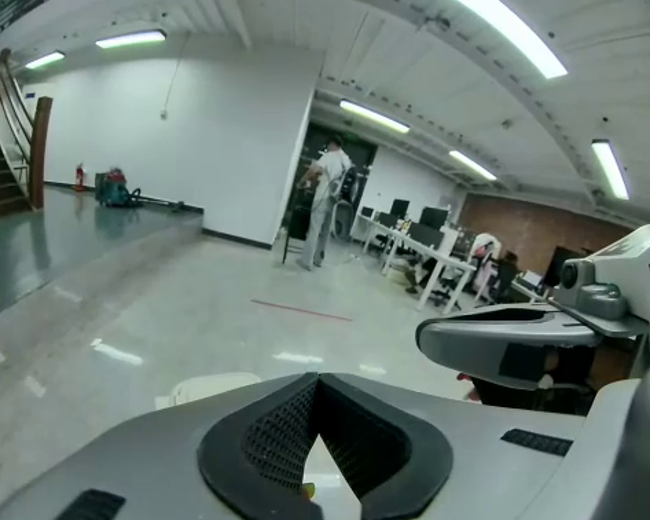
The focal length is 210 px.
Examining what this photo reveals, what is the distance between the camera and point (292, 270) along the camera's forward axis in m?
2.392

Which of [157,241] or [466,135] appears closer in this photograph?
[157,241]

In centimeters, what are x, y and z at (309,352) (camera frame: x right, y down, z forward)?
(-9.1, 58.6, 123.3)

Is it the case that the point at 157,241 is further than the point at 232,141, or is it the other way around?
the point at 232,141

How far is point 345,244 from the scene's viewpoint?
187.93 inches

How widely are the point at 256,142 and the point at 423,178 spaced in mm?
4310

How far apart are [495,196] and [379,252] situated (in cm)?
328.4

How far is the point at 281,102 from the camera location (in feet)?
7.496

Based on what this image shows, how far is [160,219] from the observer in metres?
1.897

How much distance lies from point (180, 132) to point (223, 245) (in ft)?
5.407

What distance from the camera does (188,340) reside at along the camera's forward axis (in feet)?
3.221

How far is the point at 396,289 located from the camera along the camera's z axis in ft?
9.461

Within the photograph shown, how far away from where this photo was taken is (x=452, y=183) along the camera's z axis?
5.075 meters

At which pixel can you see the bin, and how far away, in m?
(205, 388), 0.442 m

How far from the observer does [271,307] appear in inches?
61.71

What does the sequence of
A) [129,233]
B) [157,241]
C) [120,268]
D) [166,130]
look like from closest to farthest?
[120,268], [129,233], [157,241], [166,130]

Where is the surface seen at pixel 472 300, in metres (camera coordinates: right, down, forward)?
(2.870, 0.752, 3.572)

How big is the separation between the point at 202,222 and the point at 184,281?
139.2 cm
